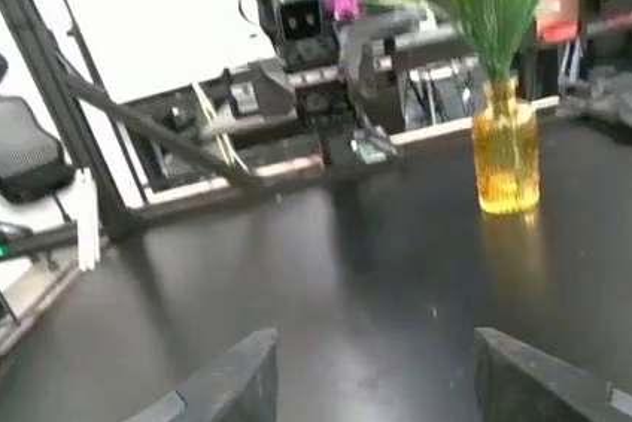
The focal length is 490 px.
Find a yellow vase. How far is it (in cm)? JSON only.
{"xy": [504, 123], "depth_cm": 49.8}
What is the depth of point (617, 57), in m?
2.879
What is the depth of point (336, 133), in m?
0.715
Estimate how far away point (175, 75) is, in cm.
315.7
